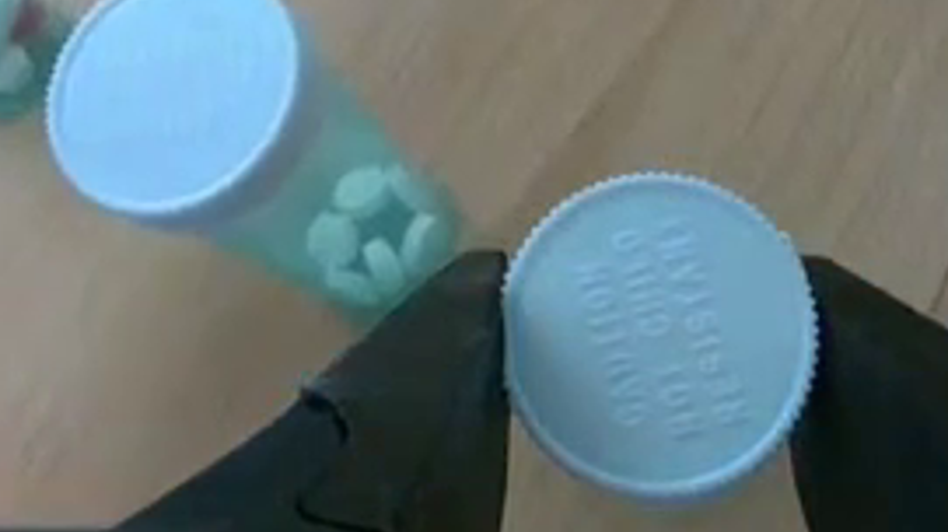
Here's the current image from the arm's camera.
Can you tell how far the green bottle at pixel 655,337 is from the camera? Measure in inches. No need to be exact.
Around 3 in.
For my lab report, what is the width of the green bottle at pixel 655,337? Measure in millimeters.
Around 24 mm across.
